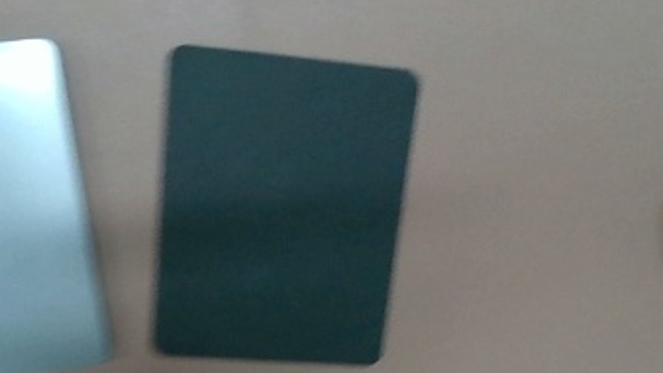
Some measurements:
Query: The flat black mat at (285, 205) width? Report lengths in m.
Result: 0.161 meters
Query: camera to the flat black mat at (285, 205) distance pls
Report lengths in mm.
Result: 509 millimeters
